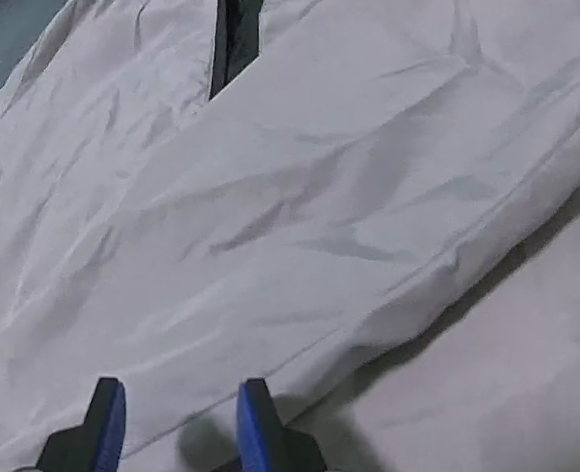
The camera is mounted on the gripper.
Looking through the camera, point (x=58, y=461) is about 7.9 centimetres away.
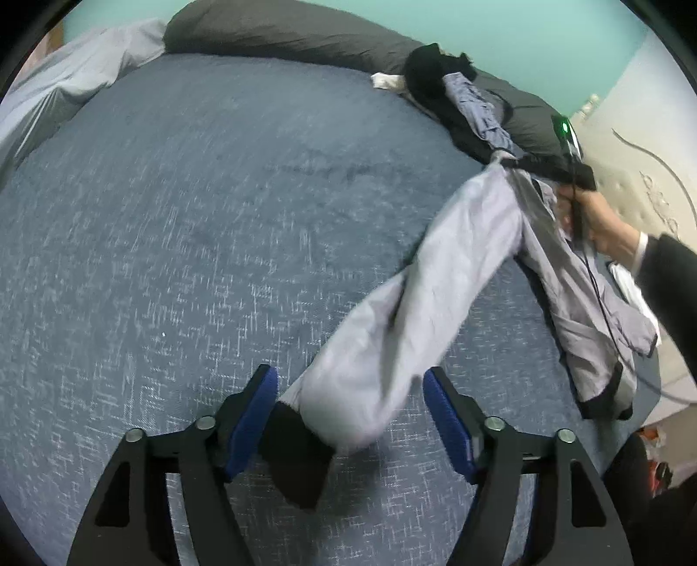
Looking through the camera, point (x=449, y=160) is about 42.4 centimetres away.
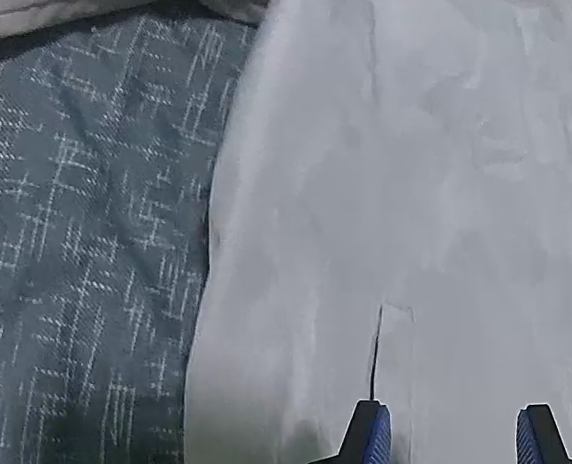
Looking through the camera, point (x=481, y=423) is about 19.9 centimetres away.
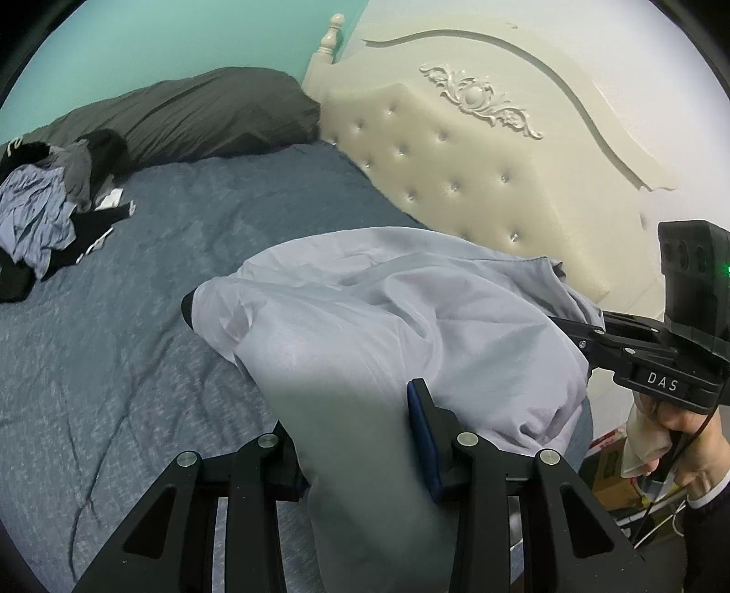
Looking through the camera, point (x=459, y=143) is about 57.6 centimetres away.
